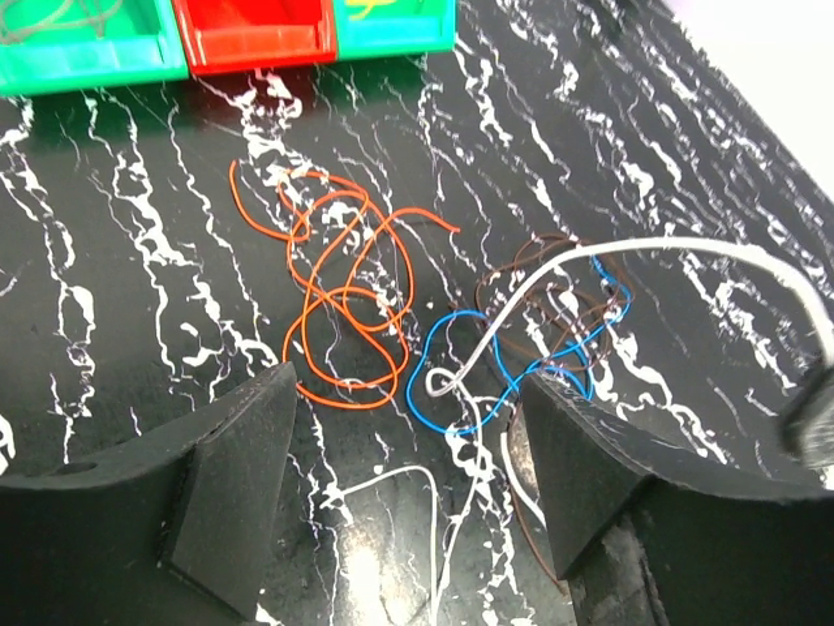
Lining my fingers up with the red bin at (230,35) takes a sideways move of 14.3 cm left.
